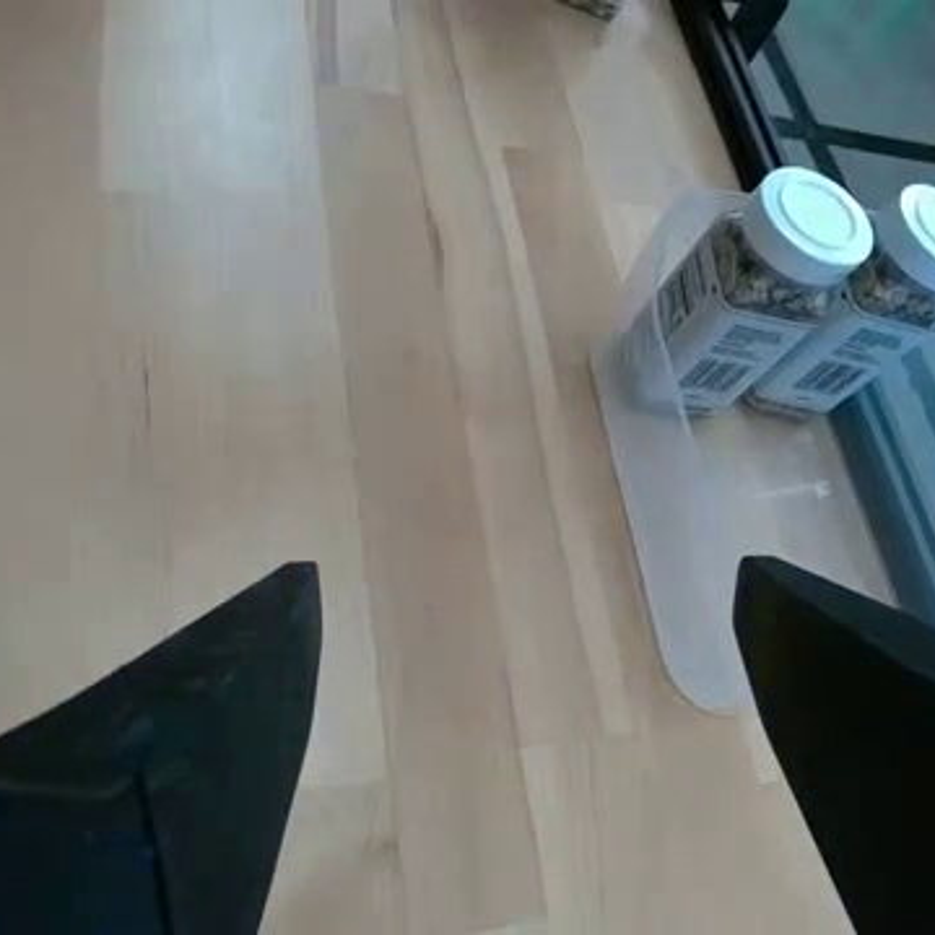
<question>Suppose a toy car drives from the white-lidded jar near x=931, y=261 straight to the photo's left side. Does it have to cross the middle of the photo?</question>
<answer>Yes.</answer>
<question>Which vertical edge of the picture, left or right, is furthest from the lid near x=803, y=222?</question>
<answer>Left.</answer>
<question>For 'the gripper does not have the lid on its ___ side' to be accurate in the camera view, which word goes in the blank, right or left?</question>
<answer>Left.</answer>
